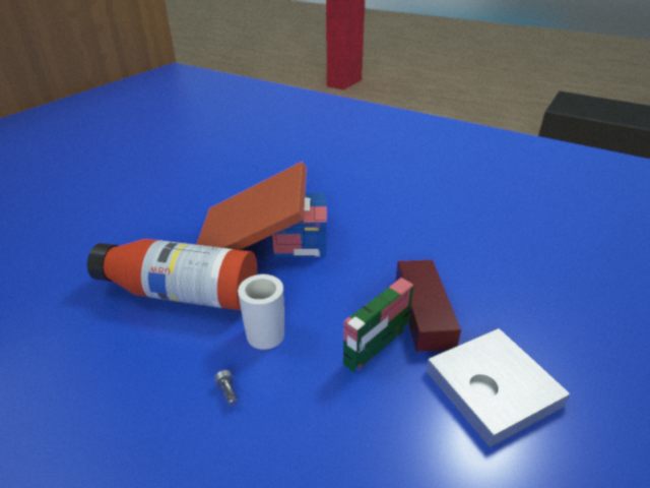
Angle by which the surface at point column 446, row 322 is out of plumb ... 90 degrees
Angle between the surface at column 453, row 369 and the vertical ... 90 degrees
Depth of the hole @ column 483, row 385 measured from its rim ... 0.2 in
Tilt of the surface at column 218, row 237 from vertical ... 62 degrees
